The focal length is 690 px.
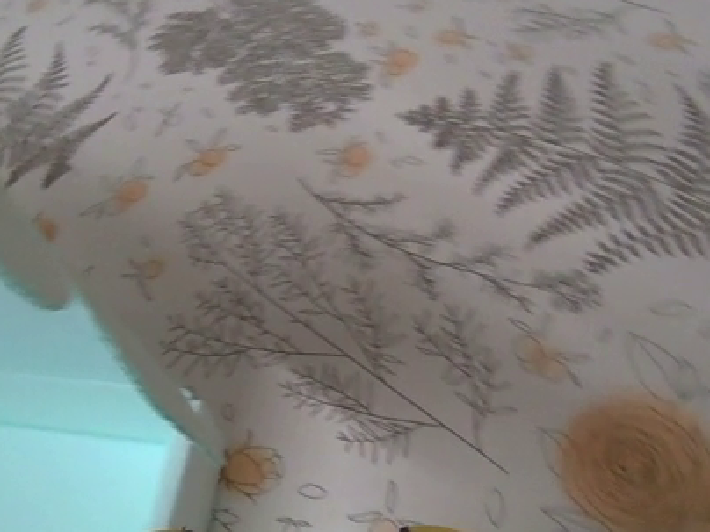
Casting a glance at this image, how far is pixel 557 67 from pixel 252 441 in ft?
0.667

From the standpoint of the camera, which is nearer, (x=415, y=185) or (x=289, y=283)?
(x=289, y=283)

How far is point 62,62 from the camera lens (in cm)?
33.6

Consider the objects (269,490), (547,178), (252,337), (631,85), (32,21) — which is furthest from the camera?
(32,21)

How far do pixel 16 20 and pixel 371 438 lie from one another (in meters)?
0.300

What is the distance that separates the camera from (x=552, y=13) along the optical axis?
32.3cm

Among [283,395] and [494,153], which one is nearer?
[283,395]

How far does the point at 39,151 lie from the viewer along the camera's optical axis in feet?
0.995

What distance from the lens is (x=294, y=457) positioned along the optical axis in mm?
218

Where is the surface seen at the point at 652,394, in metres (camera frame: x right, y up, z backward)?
(0.093, -0.041, -0.222)

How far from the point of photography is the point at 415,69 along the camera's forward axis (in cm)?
31.1

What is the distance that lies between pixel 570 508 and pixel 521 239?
3.81 inches

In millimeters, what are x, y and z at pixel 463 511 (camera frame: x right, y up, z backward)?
(32, -74, -206)

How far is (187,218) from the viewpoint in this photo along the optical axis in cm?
27.5

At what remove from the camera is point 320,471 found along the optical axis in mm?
215

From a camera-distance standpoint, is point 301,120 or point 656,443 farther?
point 301,120

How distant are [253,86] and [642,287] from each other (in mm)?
183

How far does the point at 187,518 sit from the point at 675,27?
28.2 centimetres

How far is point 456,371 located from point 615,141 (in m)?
0.118

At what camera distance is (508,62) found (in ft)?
1.012

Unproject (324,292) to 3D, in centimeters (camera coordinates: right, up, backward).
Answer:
(-1.2, -1.0, -25.1)

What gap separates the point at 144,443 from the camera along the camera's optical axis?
8.75 inches

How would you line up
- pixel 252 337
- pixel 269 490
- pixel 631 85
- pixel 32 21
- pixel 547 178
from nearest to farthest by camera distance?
pixel 269 490, pixel 252 337, pixel 547 178, pixel 631 85, pixel 32 21
